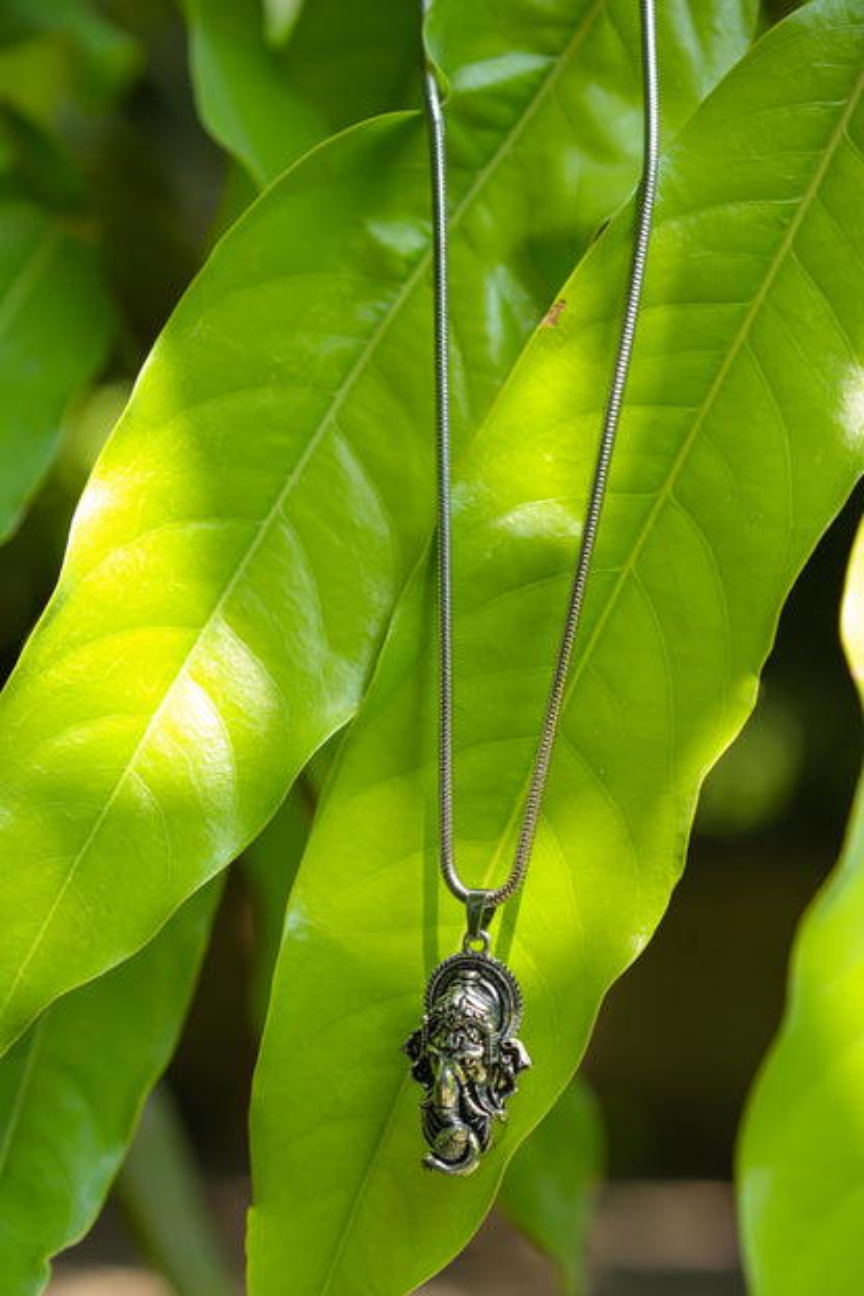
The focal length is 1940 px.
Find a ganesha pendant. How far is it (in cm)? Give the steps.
Position in the image: (466, 1058)
Edge pixels: (453, 1174), (478, 952)
Apparent span = sqrt((478 - 453)**2 + (1174 - 952)**2) = 223 px
Physical span ~ 3.7 cm
Distance = focal length * physical span / apparent span = 1940 * 3.7 / 223 = 32.2 cm
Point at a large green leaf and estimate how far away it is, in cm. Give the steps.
Position in the image: (559, 1184)
Edge pixels: (561, 1288), (568, 1085)
Apparent span = sqrt((568 - 561)**2 + (1288 - 1085)**2) = 203 px
Physical span ~ 5.1 cm
Distance = focal length * physical span / apparent span = 1940 * 5.1 / 203 = 48.7 cm
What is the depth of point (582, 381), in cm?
32.2
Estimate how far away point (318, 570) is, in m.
0.331
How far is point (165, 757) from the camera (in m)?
0.319
